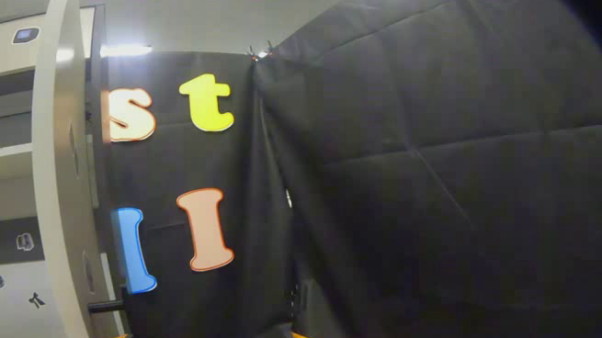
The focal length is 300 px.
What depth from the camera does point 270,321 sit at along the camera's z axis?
0.980 m

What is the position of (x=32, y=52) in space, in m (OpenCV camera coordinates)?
(-0.393, -0.247, 0.295)

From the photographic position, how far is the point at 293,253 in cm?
106.6

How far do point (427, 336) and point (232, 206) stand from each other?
0.814 m

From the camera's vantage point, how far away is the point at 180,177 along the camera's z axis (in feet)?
3.143

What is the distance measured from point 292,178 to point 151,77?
70.3cm

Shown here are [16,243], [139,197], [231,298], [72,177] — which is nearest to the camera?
[72,177]

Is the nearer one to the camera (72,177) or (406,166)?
(72,177)

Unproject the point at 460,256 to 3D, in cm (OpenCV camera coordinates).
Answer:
(34.3, 17.7, 52.5)

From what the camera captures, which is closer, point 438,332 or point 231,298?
point 438,332

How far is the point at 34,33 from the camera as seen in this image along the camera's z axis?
0.984 ft

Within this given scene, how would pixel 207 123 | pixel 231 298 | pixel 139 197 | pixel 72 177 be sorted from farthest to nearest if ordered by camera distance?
pixel 207 123 > pixel 231 298 > pixel 139 197 > pixel 72 177

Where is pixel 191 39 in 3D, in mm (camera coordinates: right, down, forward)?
(-445, -702, 1194)

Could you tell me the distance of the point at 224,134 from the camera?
1.111 meters

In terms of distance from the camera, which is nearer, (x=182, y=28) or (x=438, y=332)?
(x=438, y=332)

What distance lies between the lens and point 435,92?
597 mm

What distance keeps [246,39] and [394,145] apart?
1.051m

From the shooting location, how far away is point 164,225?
878mm

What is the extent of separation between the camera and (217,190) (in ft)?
3.377

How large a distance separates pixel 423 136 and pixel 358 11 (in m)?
0.488

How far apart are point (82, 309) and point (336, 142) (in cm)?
78.7

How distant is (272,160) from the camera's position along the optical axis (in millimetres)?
1134

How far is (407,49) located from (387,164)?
335 mm
